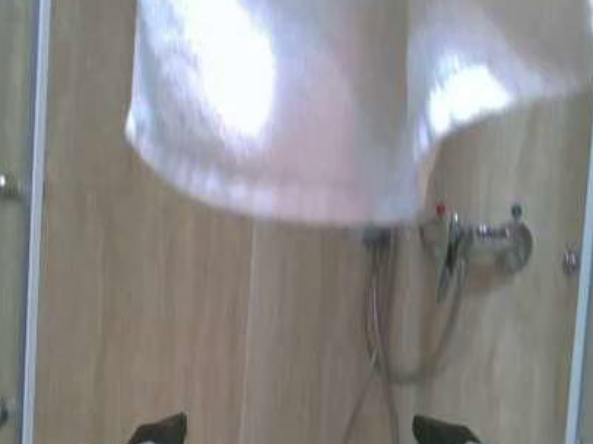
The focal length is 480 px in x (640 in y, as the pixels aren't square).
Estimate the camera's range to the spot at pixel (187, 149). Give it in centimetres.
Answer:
26.9
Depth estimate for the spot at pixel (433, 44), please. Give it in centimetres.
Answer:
24.1
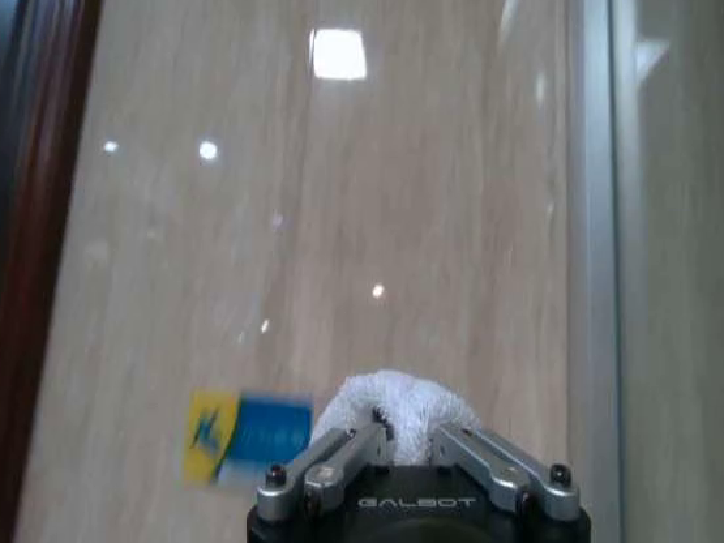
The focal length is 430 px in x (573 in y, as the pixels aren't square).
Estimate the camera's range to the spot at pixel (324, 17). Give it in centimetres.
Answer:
42.6
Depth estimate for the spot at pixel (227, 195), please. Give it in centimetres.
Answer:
41.3
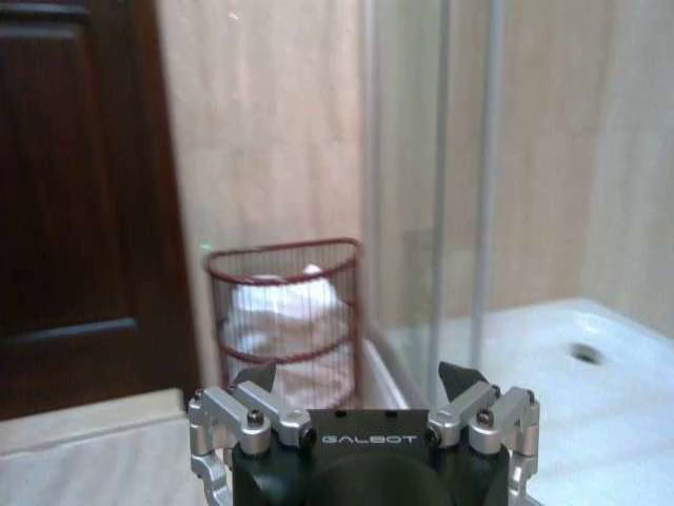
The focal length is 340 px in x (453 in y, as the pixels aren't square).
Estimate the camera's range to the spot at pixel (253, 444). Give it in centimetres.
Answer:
12.3
